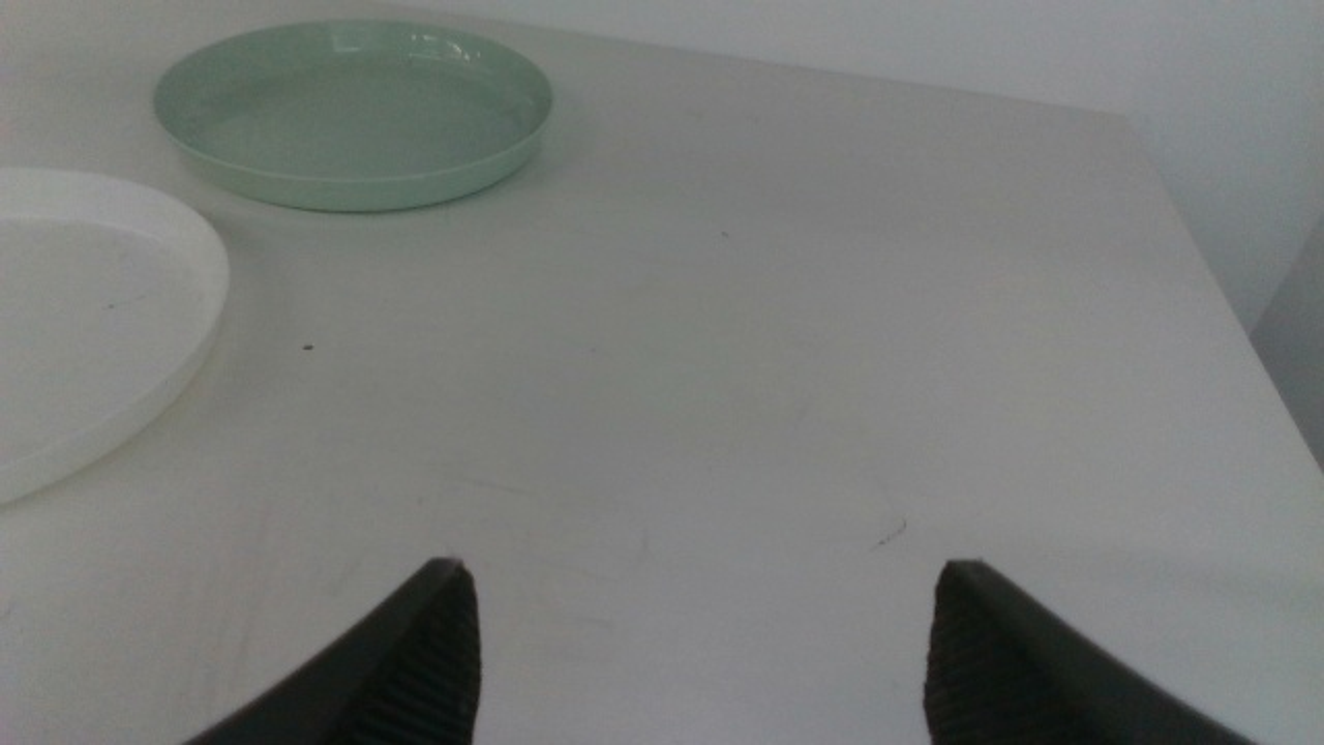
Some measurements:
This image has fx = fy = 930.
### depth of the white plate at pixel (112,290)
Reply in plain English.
The camera is separated from the white plate at pixel (112,290) by 34.8cm.

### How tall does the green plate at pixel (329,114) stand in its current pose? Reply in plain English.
As it sits, the green plate at pixel (329,114) is 1.9cm tall.

